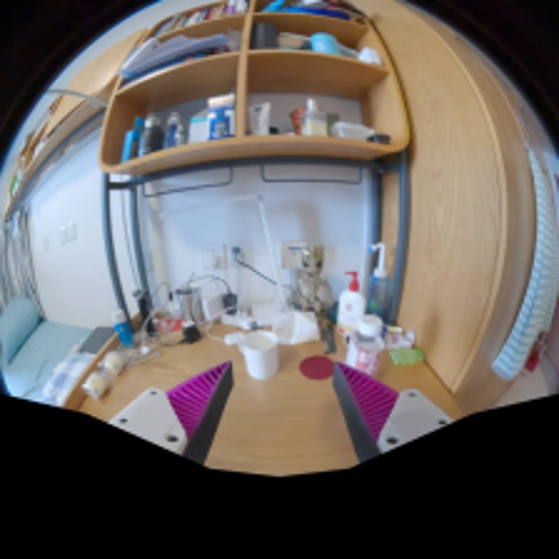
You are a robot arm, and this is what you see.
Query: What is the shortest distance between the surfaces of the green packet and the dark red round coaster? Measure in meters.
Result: 0.15 metres.
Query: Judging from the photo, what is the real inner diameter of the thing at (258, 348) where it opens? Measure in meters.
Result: 0.07 metres.
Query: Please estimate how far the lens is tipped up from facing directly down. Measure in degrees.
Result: 69°.
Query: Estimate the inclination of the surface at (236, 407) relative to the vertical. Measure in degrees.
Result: 90°.
